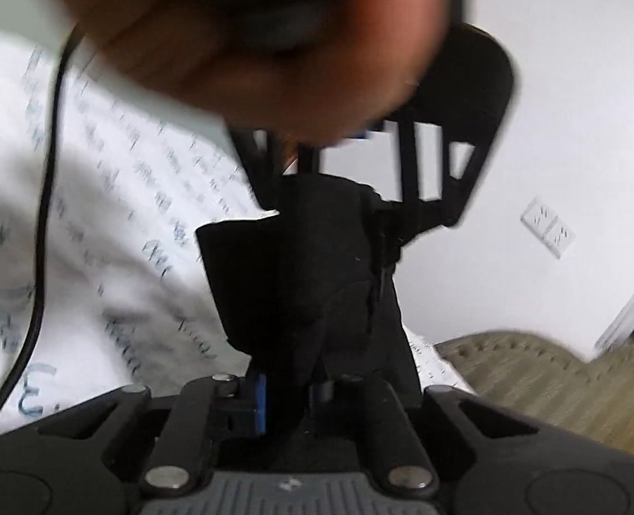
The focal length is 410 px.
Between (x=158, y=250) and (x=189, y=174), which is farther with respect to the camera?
(x=189, y=174)

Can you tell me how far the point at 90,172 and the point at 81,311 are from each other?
0.541 feet

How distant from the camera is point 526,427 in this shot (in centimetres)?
6.9

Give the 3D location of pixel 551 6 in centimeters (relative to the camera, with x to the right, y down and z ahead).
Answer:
(87.3, -90.7, 112.3)

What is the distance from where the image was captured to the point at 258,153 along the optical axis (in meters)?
0.178

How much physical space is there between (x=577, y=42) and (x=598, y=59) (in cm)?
9.5

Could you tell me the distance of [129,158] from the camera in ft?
1.246

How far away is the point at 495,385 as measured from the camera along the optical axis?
104.3 centimetres

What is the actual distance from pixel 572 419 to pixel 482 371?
0.323 meters

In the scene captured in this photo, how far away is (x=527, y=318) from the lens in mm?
1076

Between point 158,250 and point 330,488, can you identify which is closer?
point 330,488

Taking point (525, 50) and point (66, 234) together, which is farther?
point (525, 50)

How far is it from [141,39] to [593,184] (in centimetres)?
133.7

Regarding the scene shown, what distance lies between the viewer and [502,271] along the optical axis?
3.684 ft

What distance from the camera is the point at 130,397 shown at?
80 mm

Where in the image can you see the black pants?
(302, 284)

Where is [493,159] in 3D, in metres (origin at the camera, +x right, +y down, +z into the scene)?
(0.549, -0.301, 1.172)

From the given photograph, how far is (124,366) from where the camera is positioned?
0.599ft
